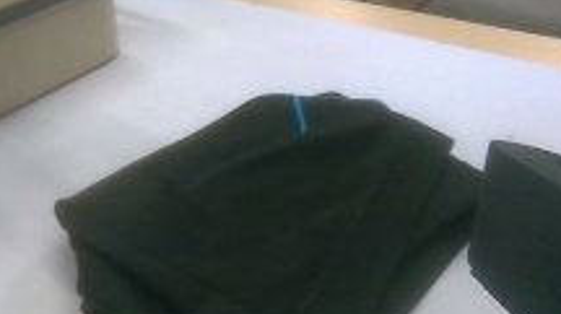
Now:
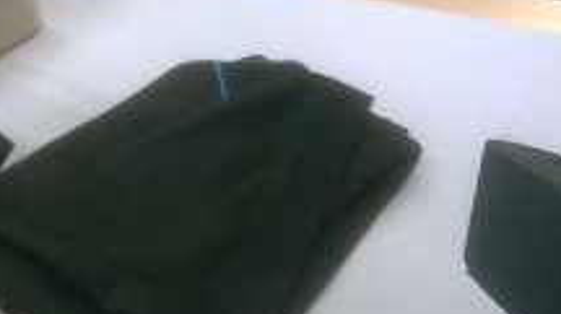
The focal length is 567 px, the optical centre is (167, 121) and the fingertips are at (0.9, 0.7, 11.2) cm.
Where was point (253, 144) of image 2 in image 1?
[334, 177]
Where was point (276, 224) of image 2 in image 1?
[358, 255]
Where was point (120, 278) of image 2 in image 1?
[208, 295]
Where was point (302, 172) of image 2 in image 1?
[383, 207]
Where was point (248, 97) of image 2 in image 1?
[327, 131]
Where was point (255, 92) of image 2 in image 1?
[335, 127]
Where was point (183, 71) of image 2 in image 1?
[262, 102]
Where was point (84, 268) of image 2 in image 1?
[173, 282]
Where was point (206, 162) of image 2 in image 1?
[287, 191]
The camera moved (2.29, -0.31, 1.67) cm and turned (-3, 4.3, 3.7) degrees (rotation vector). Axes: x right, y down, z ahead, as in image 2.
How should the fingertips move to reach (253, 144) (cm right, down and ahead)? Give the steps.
In image 1: (334, 177)
Lens distortion: small
With the camera's turn undone = (334, 177) rotated by (3, -4.3, -3.7) degrees = (290, 137)
Parallax in x = 290 - 253 = 37 px
Pixels from centre = 290 - 167 = 123 px
Depth = (focal length * move right - pixels from centre * move ahead) / parallax = (567 * 2.29 - 123 * 1.67) / 37 = (1298.43 - 205.41) / 37 = 1093.02 / 37 = 29.5 cm
Right of the camera = (x - centre x) * depth / focal length = (253 - 167) * 29.5 / 567 = 4.5 cm
Down from the camera = (y - centre y) * depth / focal length = (144 - 121) * 29.5 / 567 = 1.2 cm
Offset = (right, down, depth) - fingertips = (4.5, 1.2, 29.5) - (0.9, 0.7, 11.2) = (3.6, 0.5, 18.3) cm
Would the fingertips close on that exact spot? no
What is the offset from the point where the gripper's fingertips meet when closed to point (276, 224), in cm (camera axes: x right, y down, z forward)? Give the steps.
In image 1: (358, 255)
Lens distortion: small
With the camera's turn undone = (358, 255) rotated by (3, -4.3, -3.7) degrees = (317, 211)
Parallax in x = 317 - 276 = 41 px
Pixels from centre = 317 - 167 = 150 px
Depth = (focal length * move right - pixels from centre * move ahead) / parallax = (567 * 2.29 - 150 * 1.67) / 41 = (1298.43 - 250.5) / 41 = 1047.93 / 41 = 25.6 cm
Right of the camera = (x - centre x) * depth / focal length = (276 - 167) * 25.6 / 567 = 4.9 cm
Down from the camera = (y - centre y) * depth / focal length = (224 - 121) * 25.6 / 567 = 4.7 cm
Offset = (right, down, depth) - fingertips = (4.9, 4.7, 25.6) - (0.9, 0.7, 11.2) = (4.0, 4.0, 14.4) cm
Would the fingertips close on that exact spot? no
